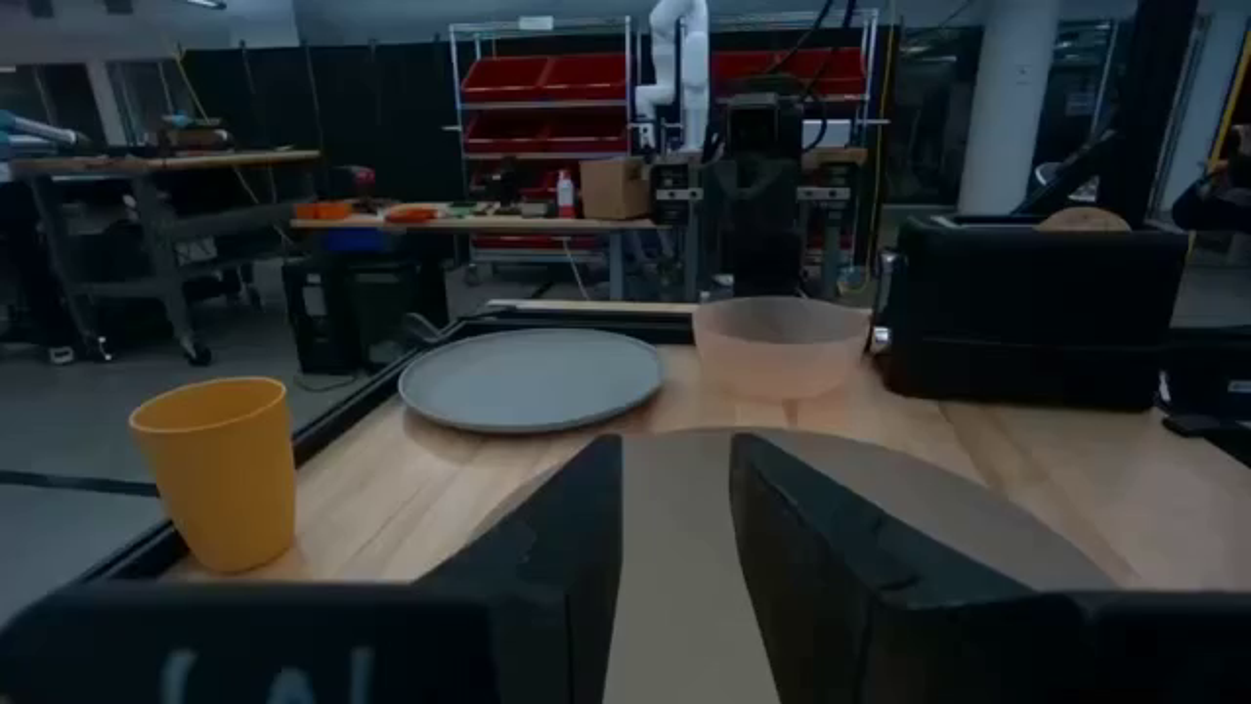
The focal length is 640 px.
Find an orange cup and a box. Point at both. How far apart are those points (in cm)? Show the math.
Orange cup: at (210, 429), depth ≈ 34.2 cm
Box: at (614, 196), depth ≈ 285.2 cm
Gap in the image plane ≈ 78.3 cm
Depth gap = 285.2 − 34.2 = 251.0 cm
Total distance = √(gap in the image plane² + depth gap²) = √(78.3² + 251.0²) = 262.9 cm
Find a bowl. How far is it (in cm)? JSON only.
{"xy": [792, 325], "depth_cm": 70.6}
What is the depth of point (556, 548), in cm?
6.6
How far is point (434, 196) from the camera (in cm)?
509.2
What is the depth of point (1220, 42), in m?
3.417
